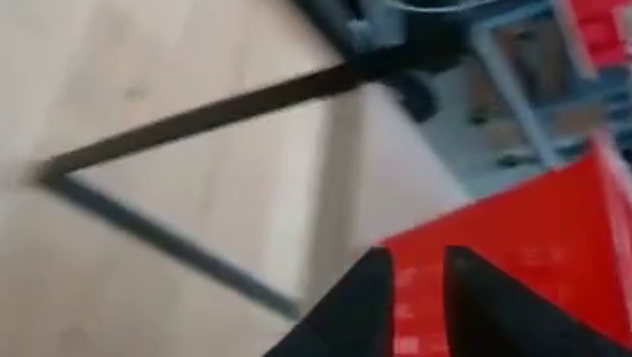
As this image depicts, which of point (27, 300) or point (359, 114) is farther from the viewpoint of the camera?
point (359, 114)

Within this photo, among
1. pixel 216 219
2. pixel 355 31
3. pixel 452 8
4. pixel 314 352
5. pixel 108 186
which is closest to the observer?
pixel 314 352

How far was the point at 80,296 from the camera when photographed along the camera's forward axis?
235 mm

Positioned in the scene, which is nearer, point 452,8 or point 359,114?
point 359,114

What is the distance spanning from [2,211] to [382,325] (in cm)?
18.7

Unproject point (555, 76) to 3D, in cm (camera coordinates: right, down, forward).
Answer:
(140.4, -59.5, 330.2)

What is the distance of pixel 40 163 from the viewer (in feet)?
0.763

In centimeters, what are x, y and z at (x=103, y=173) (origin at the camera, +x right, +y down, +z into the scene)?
(-9.0, -0.2, 25.5)

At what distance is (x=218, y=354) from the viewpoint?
29.0 centimetres

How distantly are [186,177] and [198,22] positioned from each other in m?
0.090

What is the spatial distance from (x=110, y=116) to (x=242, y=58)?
10.7 cm

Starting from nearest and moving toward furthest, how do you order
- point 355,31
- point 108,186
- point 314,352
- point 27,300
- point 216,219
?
point 314,352 → point 27,300 → point 108,186 → point 216,219 → point 355,31

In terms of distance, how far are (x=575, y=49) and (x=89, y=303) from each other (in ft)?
9.679

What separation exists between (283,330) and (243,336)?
0.033 metres

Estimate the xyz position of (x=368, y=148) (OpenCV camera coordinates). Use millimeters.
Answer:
(42, -23, 459)

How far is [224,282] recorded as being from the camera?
0.301 metres

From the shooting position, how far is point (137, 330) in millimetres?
254

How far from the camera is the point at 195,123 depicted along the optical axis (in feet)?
0.602

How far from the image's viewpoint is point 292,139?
0.377 metres

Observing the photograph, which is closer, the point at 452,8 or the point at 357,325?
the point at 357,325

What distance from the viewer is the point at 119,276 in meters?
0.253

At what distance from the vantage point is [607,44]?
105.42 inches

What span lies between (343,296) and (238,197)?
246mm
